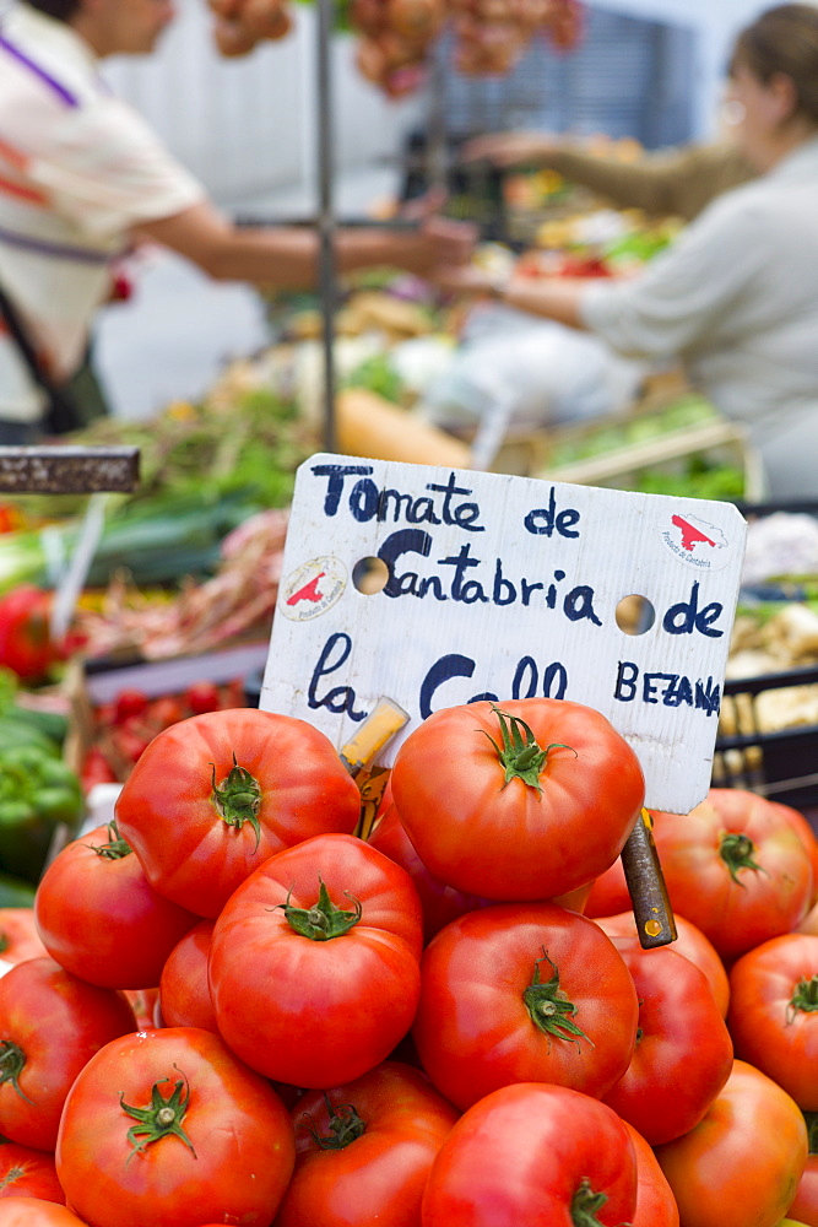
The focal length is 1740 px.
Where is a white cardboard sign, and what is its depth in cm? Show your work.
Position in the image: (507, 605)
Edges: (282, 576), (727, 634)
Size in the image = √((727 - 282)² + (634 - 576)²) = 449 px
Real size ≈ 19.3 cm
Depth = focal length · real size / size in the image = 1740 · 19.3 / 449 = 74.8 cm
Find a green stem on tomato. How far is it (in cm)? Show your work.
Position in the image: (552, 1006)
Edges: (534, 965), (578, 1047)
Size in the image = √((578 - 534)² + (1047 - 965)²) = 93 px
Real size ≈ 3.4 cm
Depth = focal length · real size / size in the image = 1740 · 3.4 / 93 = 63.6 cm
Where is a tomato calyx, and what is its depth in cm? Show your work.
Position in the image: (238, 799)
Edges: (233, 755), (255, 849)
Size in the image = √((255 - 233)² + (849 - 755)²) = 97 px
Real size ≈ 3.7 cm
Depth = focal length · real size / size in the image = 1740 · 3.7 / 97 = 66.4 cm
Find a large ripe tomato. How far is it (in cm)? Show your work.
Position in the image: (516, 796)
Edges: (394, 794), (642, 796)
Size in the image = √((642 - 394)² + (796 - 794)²) = 248 px
Real size ≈ 9.2 cm
Depth = focal length · real size / size in the image = 1740 · 9.2 / 248 = 64.5 cm
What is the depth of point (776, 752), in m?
0.941
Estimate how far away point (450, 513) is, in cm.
75.4
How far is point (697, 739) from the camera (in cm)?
72.6
